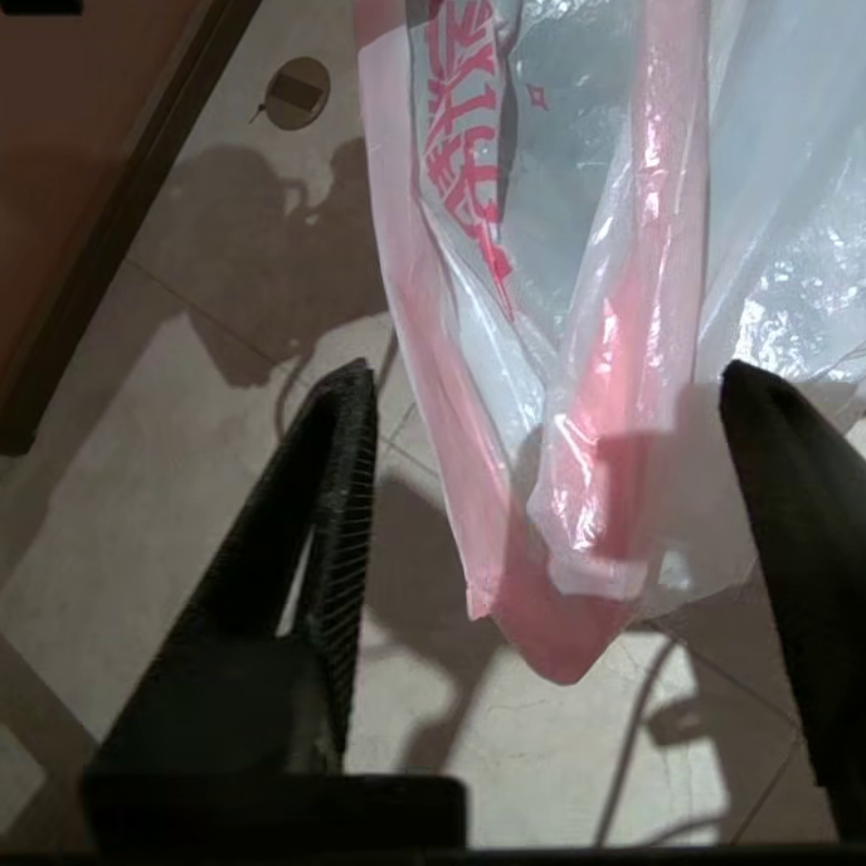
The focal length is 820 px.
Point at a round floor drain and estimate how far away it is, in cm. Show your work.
Location: (296, 89)
Opposite edges: (276, 127), (318, 61)
Span in the image = sqrt((318 - 276)^2 + (127 - 61)^2) = 78 px
Physical span ≈ 5.7 cm
Depth = focal length * physical span / span in the image = 820 * 5.7 / 78 = 59.9 cm
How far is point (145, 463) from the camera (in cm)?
62.6
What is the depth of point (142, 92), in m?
0.61
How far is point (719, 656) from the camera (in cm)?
44.6
